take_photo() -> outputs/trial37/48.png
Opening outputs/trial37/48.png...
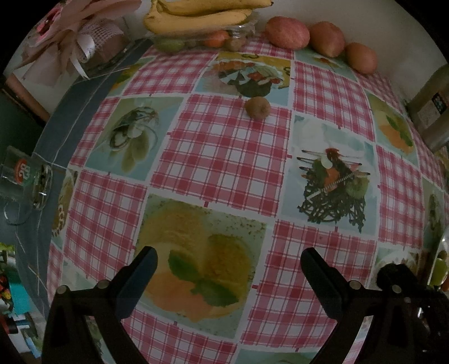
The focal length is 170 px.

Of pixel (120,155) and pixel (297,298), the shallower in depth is pixel (297,298).
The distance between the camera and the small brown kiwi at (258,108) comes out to 15 centimeters.
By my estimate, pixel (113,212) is 15 centimeters from the camera.
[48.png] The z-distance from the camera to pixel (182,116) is 18 centimeters.
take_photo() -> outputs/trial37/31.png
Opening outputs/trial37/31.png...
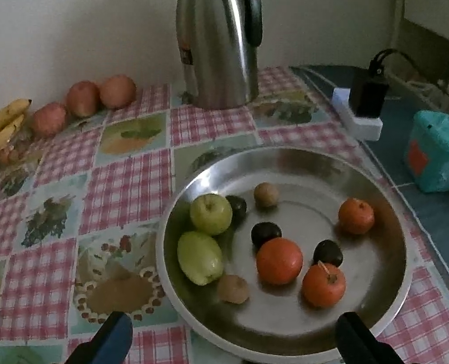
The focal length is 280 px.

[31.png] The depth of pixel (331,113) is 42 centimeters.
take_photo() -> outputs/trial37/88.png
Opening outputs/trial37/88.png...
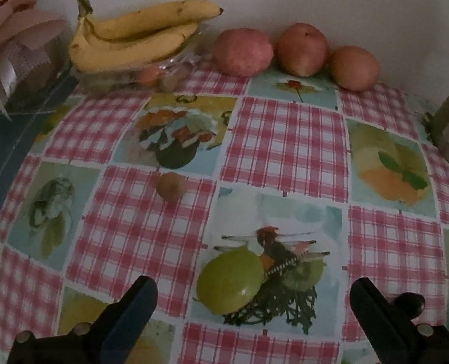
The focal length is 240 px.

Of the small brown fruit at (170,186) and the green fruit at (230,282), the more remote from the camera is the small brown fruit.
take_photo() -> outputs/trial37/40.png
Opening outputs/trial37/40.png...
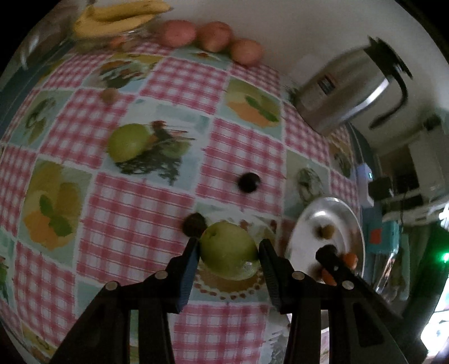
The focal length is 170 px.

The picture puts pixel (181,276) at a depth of 8 centimeters.
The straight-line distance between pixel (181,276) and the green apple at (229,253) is 4 centimeters.
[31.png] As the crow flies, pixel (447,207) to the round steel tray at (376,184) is 13 centimeters.
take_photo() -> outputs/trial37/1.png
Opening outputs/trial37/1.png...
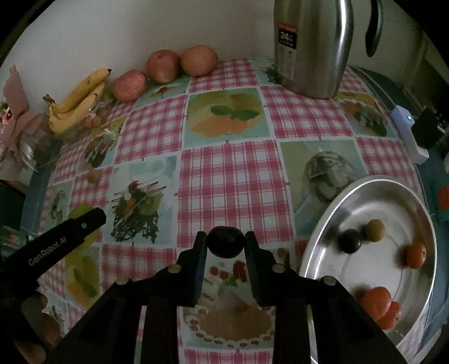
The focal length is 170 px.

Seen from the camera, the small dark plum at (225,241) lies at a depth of 12 centimeters.
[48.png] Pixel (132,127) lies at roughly 18 centimeters from the camera.
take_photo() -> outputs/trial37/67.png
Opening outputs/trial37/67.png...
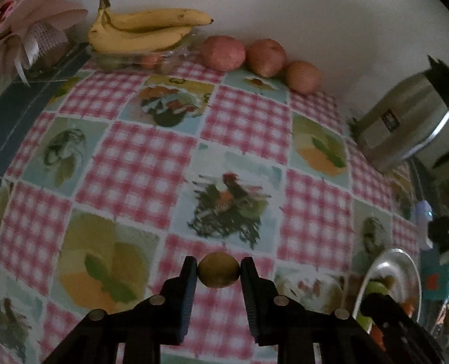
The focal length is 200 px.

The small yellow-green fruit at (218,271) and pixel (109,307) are 15 centimeters apart.
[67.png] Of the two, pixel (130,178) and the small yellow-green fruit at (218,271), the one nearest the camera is the small yellow-green fruit at (218,271).
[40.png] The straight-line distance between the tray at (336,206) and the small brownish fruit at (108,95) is 40 centimeters.
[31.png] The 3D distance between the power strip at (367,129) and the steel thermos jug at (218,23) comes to 26 centimeters.
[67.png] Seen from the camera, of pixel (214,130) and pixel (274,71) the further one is pixel (274,71).
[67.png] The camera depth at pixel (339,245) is 24 centimeters.
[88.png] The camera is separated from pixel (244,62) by 28 centimeters.
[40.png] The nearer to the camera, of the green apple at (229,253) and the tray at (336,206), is the green apple.
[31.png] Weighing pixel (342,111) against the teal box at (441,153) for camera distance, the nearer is the teal box at (441,153).
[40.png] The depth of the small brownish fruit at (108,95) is 16 centimeters.
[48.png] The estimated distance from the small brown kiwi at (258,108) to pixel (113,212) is 18 centimeters.
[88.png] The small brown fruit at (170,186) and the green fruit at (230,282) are 9 centimeters apart.
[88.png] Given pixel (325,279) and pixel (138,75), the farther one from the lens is pixel (138,75).
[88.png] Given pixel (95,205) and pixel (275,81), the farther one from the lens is pixel (275,81).
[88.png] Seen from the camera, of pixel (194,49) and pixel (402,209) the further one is pixel (194,49).
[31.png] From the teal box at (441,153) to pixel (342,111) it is 18 centimeters.
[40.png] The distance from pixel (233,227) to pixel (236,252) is 2 centimeters.
